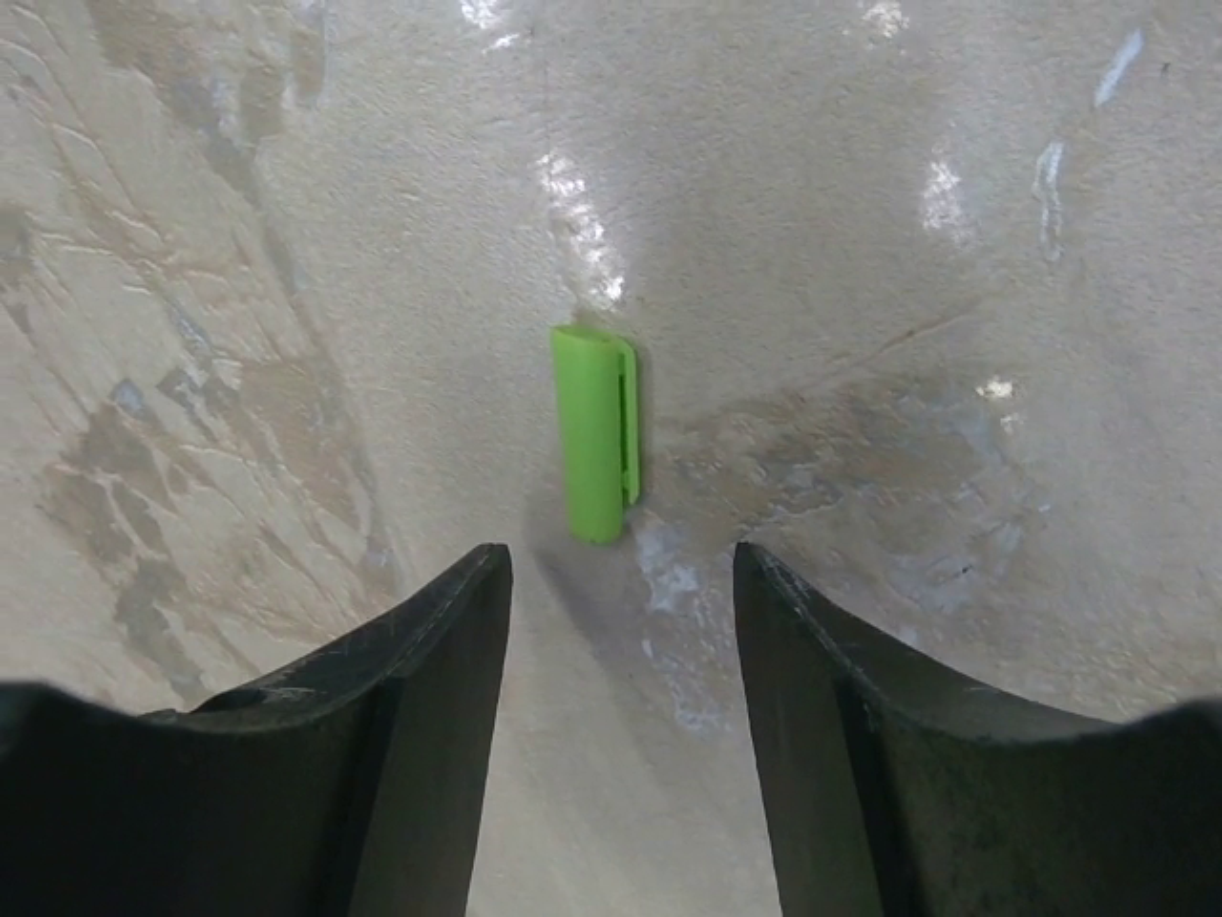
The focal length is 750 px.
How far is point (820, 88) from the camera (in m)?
0.116
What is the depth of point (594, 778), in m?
0.187
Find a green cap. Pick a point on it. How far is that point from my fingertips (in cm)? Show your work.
Where the fingertips would meet: pixel (619, 560), depth ≈ 14.9 cm
Green cap: pixel (594, 432), depth ≈ 14.2 cm
Forward = object depth - fingertip depth = 14.2 - 14.9 = -0.7 cm
Right of the fingertips ≈ -0.4 cm
Down from the fingertips ≈ -2.5 cm
Distance = √(forward² + right² + down²) = √((-0.7)² + (-0.4)² + (-2.5)²) = 2.6 cm
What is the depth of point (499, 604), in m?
0.132
